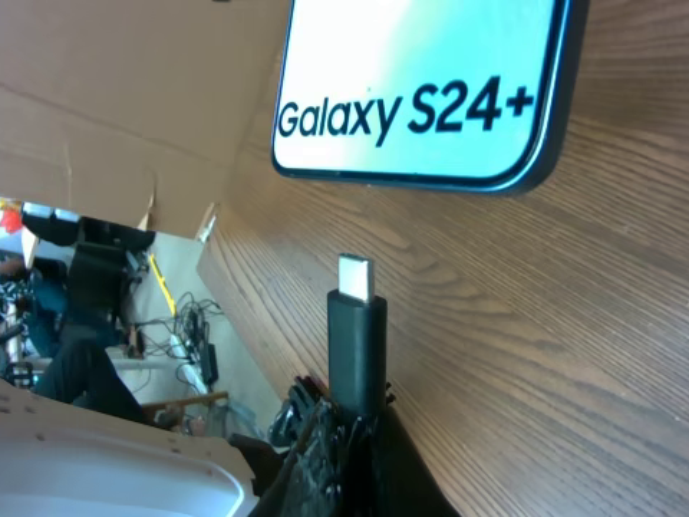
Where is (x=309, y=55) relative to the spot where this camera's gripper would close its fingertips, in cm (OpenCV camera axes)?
(-1.3, -8.2, 1.5)

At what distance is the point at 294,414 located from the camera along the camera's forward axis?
1.752 ft

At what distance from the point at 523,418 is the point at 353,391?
323mm

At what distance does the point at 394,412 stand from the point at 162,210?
2.641ft

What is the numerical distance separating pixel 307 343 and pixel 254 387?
168.8 cm

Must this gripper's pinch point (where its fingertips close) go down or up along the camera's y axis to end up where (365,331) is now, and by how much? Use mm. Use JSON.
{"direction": "up", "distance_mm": 21}

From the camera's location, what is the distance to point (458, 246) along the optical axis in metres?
0.434

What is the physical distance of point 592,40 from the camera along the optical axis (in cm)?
36.7

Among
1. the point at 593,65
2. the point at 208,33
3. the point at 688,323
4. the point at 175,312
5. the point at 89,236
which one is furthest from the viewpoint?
the point at 89,236

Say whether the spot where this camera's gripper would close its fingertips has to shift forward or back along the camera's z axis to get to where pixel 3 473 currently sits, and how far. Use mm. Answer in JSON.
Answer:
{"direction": "forward", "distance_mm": 140}

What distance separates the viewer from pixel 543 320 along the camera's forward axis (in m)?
0.359

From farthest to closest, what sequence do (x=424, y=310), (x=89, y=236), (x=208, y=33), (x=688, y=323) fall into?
(x=89, y=236) > (x=208, y=33) > (x=424, y=310) > (x=688, y=323)

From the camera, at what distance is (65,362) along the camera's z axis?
1804 mm

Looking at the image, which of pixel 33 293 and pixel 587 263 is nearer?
pixel 587 263

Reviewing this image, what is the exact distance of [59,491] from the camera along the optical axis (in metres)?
0.257

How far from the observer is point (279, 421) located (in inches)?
21.27

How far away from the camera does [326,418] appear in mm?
84

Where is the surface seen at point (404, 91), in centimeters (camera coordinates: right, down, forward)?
(1.1, -3.2, 8.7)

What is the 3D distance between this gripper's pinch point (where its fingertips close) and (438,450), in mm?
355

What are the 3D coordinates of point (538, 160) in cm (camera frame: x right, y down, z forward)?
(2.9, -1.5, 6.8)

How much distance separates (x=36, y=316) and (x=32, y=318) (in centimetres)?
2.5

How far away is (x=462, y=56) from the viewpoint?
0.257 feet

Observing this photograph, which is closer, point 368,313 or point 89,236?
point 368,313

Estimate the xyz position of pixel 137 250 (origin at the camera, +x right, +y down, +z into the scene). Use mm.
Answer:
(-1556, -60, 3582)

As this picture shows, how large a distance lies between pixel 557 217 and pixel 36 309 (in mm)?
3632

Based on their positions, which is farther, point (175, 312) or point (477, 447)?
point (175, 312)

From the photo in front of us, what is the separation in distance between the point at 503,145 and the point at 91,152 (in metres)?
0.784
